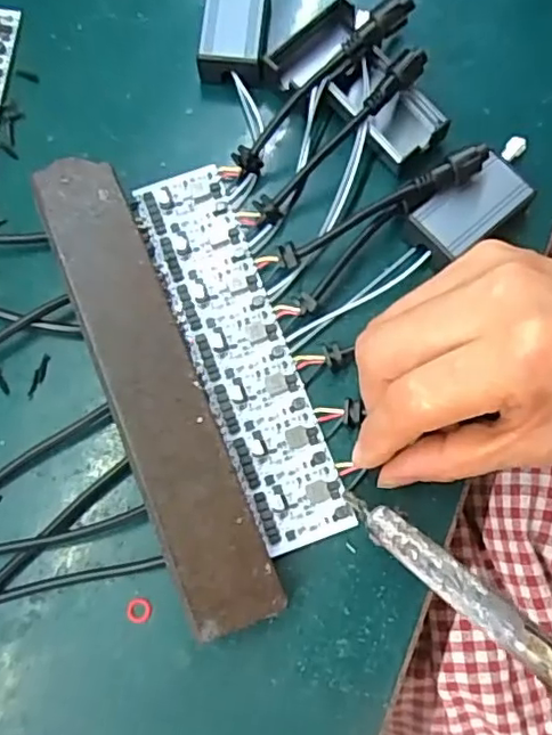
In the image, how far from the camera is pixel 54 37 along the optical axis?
33.8 cm

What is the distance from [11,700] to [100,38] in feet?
0.989

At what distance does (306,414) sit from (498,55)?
0.202 m

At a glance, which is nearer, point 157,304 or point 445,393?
point 445,393

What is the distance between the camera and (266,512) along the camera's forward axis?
0.266m

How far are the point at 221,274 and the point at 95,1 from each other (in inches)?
6.21

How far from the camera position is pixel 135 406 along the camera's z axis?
252 millimetres

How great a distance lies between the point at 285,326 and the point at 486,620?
0.480 feet

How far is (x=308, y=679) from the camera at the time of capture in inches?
9.74

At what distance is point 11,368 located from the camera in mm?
289

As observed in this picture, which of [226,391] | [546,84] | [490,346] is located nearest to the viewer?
[490,346]

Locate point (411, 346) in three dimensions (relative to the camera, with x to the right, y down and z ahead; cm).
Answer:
(4.6, -0.7, 22.6)

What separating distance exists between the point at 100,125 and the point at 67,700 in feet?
0.834

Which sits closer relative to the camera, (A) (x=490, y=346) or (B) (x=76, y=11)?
(A) (x=490, y=346)

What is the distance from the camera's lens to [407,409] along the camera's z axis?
218 mm

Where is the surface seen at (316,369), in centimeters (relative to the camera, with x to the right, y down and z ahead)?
(1.7, 0.2, 28.4)

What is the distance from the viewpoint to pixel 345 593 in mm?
258

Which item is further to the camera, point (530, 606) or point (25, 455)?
point (530, 606)

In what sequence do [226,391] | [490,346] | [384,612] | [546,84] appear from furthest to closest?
[546,84], [226,391], [384,612], [490,346]

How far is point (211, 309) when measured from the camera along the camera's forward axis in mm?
293

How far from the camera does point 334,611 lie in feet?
0.841

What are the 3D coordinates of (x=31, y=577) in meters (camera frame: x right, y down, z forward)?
(-0.098, 0.084, 0.261)

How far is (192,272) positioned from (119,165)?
6.5 centimetres
